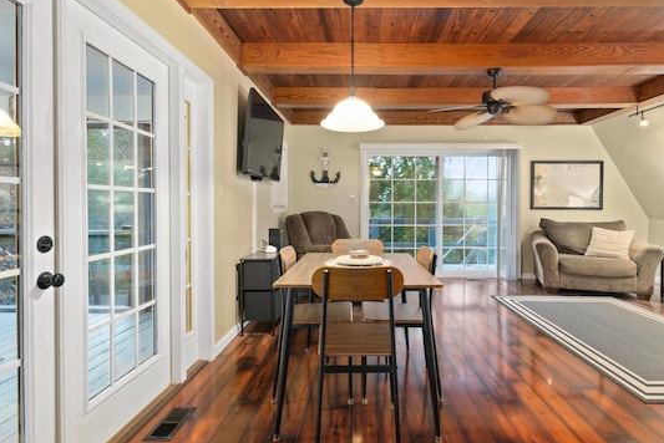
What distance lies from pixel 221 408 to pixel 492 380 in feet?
5.46

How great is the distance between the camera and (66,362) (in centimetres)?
158

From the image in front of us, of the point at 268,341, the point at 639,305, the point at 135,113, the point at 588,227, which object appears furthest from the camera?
the point at 588,227

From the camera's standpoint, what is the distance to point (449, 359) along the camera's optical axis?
9.08ft

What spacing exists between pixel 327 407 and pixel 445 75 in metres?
3.26

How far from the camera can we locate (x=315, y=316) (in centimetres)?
236

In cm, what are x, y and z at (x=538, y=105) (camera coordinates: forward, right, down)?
(323, 183, -103)

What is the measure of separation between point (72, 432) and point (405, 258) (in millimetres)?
2159

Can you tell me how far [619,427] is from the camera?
1.88m

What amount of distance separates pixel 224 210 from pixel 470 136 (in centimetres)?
407

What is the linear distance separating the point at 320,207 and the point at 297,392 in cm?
374

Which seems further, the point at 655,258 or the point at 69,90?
the point at 655,258

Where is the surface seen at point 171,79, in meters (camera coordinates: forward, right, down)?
(2.36, -0.96, -0.86)

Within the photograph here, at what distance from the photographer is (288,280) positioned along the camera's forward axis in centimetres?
204

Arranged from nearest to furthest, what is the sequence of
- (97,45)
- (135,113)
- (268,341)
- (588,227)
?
(97,45) < (135,113) < (268,341) < (588,227)

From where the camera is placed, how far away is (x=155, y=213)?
2245mm

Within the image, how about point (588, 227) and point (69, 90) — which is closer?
point (69, 90)

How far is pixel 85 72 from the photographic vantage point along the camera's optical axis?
1.67 meters

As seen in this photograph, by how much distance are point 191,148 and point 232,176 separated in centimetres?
55

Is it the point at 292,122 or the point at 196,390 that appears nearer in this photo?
the point at 196,390

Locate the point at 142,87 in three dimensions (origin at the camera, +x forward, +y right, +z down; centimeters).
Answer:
(211, -101, -72)

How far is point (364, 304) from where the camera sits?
8.28 feet

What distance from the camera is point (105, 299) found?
1863mm
